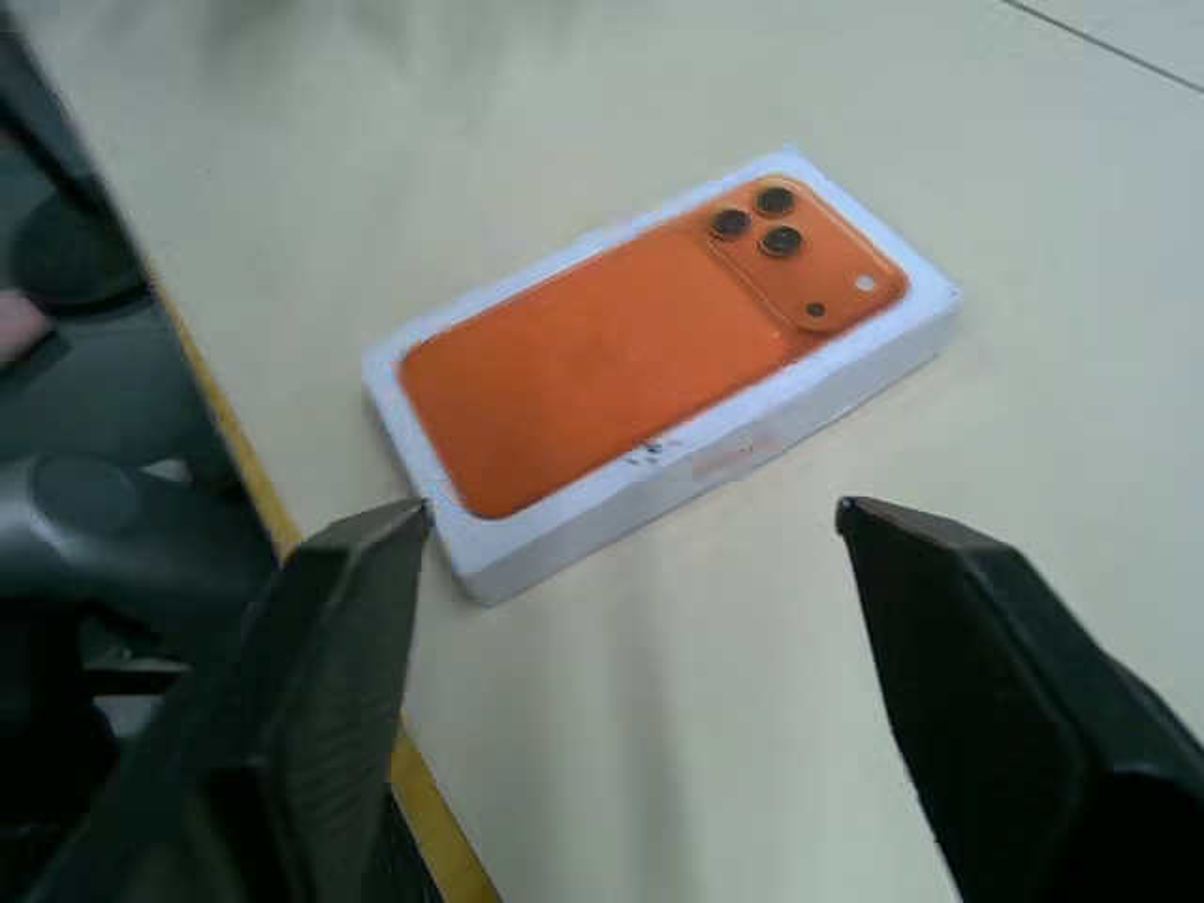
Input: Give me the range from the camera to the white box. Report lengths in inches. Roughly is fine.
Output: 7 inches.
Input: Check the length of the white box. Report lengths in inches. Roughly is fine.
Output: 6 inches.
